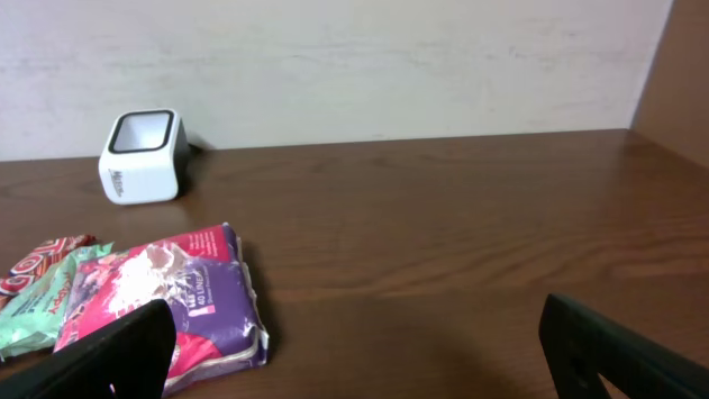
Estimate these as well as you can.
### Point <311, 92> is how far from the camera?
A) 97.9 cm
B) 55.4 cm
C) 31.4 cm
B

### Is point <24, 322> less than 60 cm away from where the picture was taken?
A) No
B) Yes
B

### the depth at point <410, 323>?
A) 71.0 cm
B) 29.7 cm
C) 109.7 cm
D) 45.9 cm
B

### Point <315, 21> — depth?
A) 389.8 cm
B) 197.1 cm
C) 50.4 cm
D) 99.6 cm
C

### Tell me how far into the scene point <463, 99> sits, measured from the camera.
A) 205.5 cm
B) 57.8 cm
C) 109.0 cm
B

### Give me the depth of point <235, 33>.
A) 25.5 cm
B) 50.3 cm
B

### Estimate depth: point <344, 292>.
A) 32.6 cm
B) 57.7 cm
A

